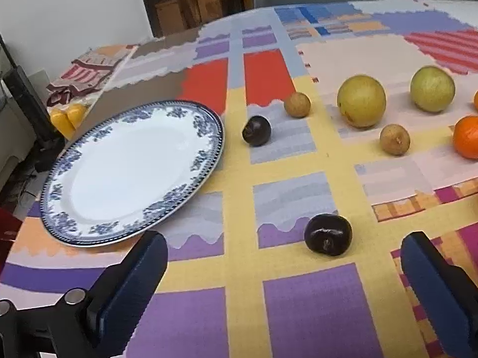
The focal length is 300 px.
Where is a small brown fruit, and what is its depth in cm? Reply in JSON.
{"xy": [395, 141], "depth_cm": 24.5}
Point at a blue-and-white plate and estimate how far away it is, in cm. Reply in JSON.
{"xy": [140, 163], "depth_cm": 28.8}
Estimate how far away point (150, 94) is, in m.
0.419
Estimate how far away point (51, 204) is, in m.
0.239
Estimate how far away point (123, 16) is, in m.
1.395
